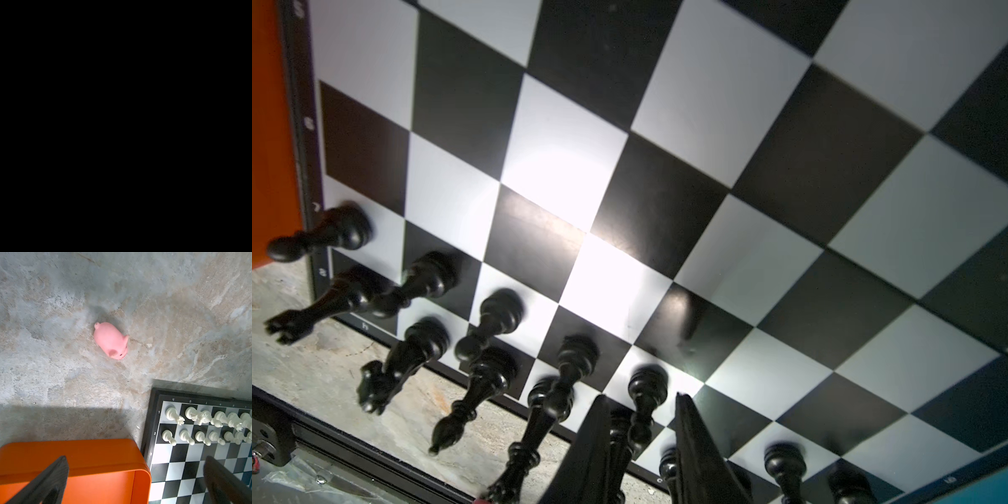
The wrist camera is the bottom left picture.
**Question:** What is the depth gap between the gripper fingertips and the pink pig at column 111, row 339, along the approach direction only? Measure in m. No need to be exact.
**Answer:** 0.11

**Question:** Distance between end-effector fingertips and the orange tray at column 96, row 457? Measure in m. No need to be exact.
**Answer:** 0.10

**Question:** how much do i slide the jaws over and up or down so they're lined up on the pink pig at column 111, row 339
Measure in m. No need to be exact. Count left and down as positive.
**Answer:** [0.03, -0.05]

